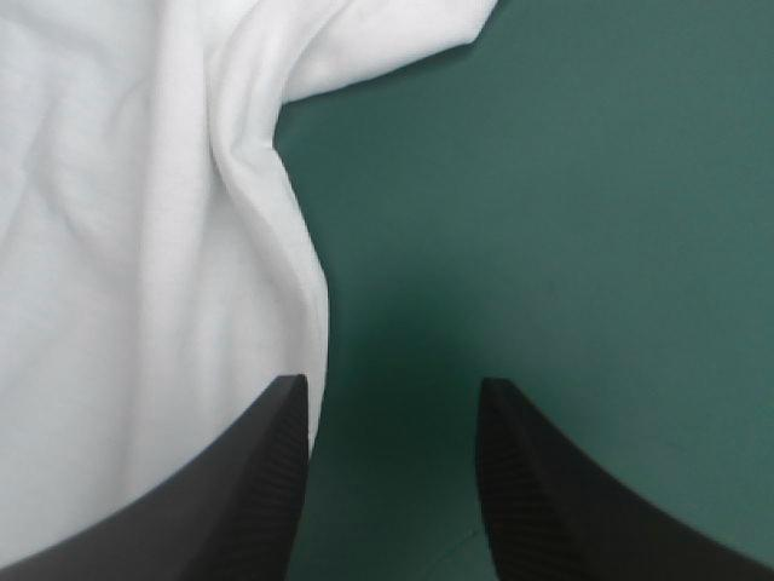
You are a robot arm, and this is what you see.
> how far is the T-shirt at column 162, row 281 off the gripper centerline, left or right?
Left 61 mm.
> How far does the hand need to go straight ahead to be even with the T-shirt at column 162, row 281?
~45 mm.
